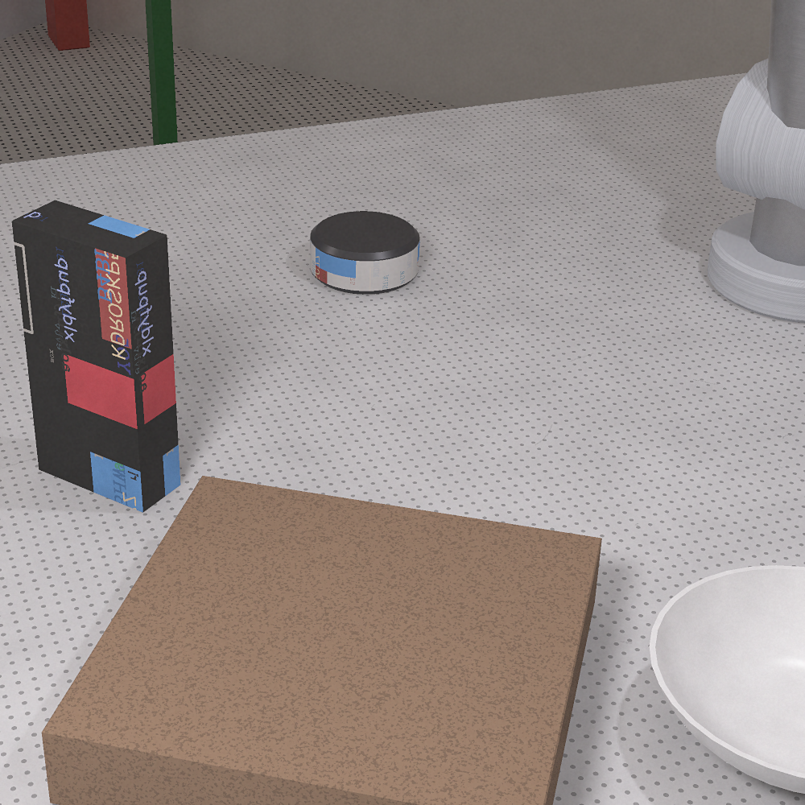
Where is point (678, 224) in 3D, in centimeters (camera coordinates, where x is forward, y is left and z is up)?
(132.4, -23.3, 15.0)

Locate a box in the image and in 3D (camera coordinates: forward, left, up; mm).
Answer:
(331, 660), at (761, 35, -125)

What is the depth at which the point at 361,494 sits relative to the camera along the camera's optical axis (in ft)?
3.168

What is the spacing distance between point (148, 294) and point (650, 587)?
329 millimetres

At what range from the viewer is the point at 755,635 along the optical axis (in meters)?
0.837

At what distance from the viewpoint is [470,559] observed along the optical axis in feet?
2.738

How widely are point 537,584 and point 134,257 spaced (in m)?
0.282

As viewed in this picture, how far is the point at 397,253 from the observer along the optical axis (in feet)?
3.893

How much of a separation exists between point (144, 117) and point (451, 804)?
3.206m

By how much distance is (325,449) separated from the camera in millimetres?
1008

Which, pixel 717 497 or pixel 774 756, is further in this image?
pixel 717 497

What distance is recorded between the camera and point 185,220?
4.282ft

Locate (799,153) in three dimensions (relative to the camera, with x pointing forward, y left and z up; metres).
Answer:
(1.129, -0.286, 0.179)

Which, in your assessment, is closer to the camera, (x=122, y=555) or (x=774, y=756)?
(x=774, y=756)

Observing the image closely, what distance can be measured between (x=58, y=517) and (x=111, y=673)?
20.8 cm

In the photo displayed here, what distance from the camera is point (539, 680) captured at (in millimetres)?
753

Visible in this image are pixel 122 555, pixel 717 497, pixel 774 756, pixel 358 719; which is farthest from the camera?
pixel 717 497

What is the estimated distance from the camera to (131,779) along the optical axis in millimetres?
716
